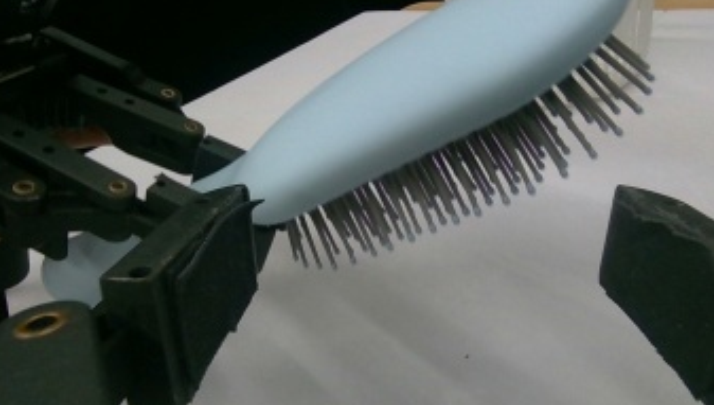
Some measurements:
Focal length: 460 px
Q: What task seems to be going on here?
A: A robot gripper seems to be picking up or moving a brush over a white surface.
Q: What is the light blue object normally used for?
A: It is normally used for brushing and detangling hair.
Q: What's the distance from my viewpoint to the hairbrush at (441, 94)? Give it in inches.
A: 3.7
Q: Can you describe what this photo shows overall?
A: A light blue hairbrush with grey bristles is held at an angle by a dark robotic gripper on the left. Below it is a plain white surface, and another dark gripper-like piece is at the right edge. The top left of the background is very dark.
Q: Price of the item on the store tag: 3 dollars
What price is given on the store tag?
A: The price given is 3 dollars.
